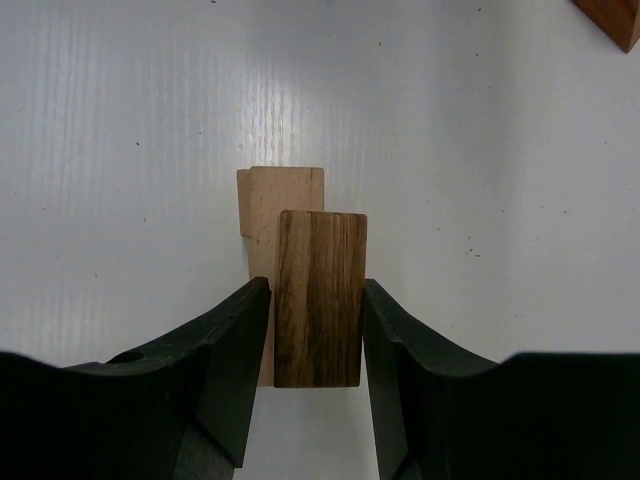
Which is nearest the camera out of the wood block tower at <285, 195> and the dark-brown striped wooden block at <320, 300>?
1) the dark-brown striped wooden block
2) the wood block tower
1)
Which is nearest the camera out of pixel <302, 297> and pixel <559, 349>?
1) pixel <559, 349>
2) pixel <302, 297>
2)
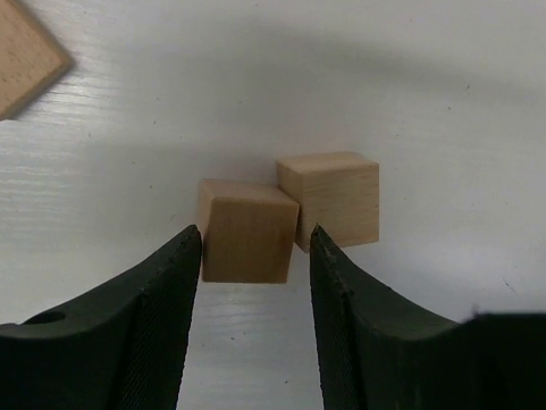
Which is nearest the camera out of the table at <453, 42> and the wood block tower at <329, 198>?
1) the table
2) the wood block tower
2)
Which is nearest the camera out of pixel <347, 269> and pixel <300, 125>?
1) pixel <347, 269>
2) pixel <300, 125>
1)
